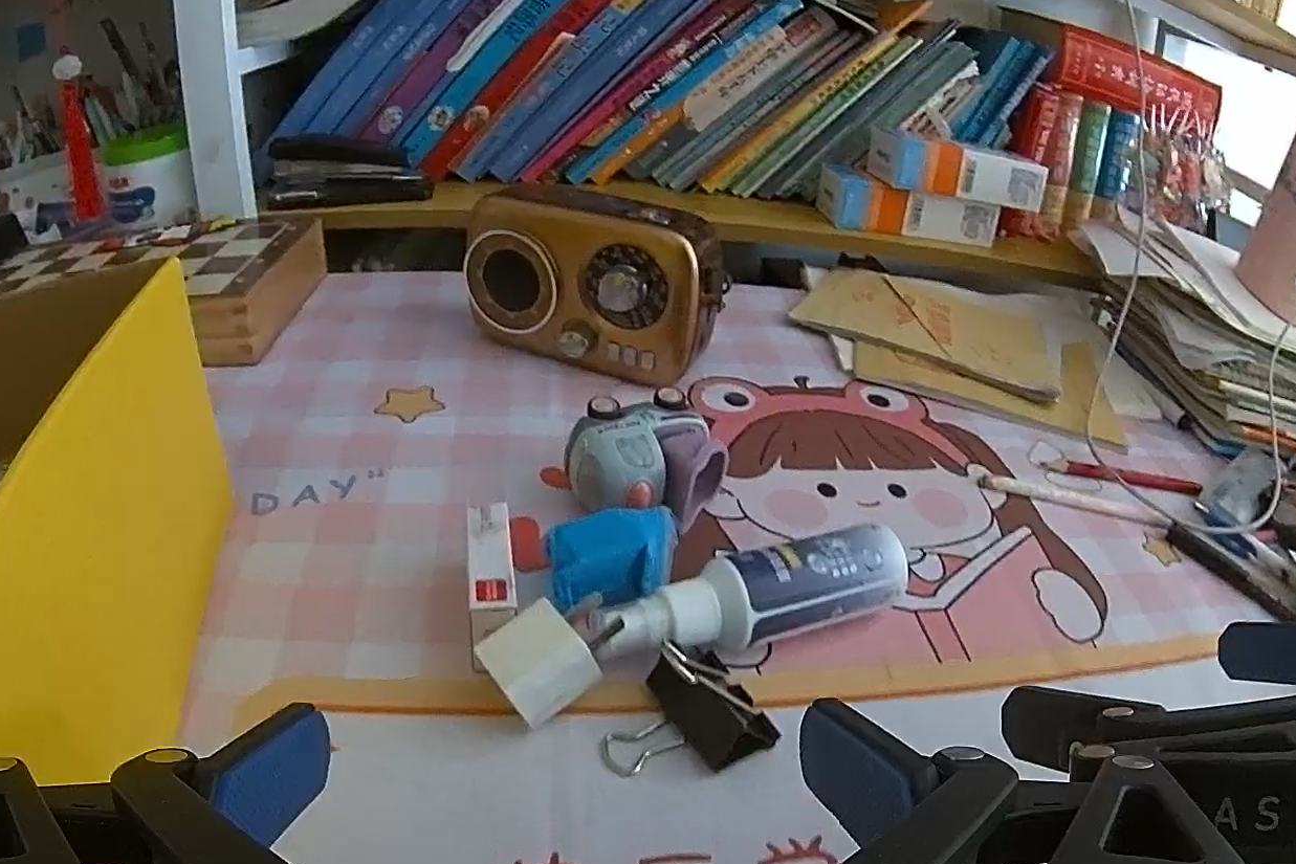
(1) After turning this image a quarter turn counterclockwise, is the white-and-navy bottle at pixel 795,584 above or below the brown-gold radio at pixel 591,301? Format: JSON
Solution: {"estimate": "above"}
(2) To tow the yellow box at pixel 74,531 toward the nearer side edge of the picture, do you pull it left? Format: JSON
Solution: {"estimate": "yes"}
